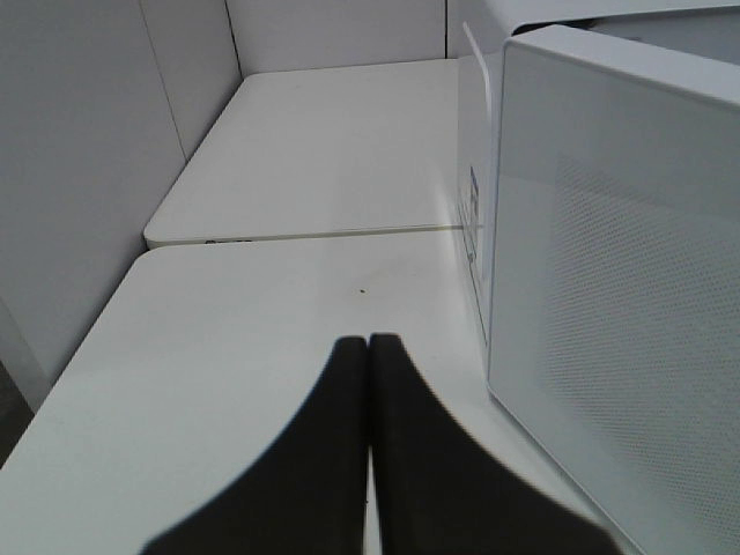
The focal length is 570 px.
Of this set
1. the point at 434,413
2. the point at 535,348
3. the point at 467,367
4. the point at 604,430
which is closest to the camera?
the point at 434,413

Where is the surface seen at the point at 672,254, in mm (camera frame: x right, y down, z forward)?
(118, 1, 223)

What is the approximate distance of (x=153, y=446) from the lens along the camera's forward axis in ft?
1.29

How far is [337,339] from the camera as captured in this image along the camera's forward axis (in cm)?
46.3

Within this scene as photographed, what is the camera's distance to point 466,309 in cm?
48.2

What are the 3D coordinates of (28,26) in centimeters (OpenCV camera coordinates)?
(-26.9, -18.0, 45.6)

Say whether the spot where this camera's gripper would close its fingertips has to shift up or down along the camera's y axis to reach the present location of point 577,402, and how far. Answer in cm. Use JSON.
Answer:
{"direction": "down", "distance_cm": 4.9}

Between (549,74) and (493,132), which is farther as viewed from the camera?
(493,132)

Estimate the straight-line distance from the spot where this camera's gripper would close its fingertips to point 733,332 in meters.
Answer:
0.16

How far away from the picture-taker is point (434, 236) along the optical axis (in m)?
0.58

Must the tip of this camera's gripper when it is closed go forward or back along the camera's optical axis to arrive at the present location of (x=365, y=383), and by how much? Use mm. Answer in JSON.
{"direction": "back", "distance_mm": 23}

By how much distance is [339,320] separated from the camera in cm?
48.5

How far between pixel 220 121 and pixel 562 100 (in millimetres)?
761

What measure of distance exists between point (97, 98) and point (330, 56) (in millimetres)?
617

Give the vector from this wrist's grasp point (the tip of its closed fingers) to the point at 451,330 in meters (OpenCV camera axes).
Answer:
(0.068, 0.031, 0.341)

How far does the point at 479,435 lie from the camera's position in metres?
0.38

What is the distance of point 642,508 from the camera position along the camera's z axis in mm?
288

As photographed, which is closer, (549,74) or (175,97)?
(549,74)

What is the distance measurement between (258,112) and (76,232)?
1.620 feet

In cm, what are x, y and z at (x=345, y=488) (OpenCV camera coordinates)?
(-0.3, 2.8, 6.8)

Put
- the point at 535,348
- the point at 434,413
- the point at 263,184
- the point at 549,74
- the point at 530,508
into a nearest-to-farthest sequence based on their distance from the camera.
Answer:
the point at 530,508, the point at 434,413, the point at 549,74, the point at 535,348, the point at 263,184

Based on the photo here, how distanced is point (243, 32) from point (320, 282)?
28.07 inches

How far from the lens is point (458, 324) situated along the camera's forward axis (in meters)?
0.47

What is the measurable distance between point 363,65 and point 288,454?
3.639 ft

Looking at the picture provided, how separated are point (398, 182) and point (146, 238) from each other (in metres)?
0.29

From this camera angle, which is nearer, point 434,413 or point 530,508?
point 530,508

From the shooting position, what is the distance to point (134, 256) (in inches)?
24.13
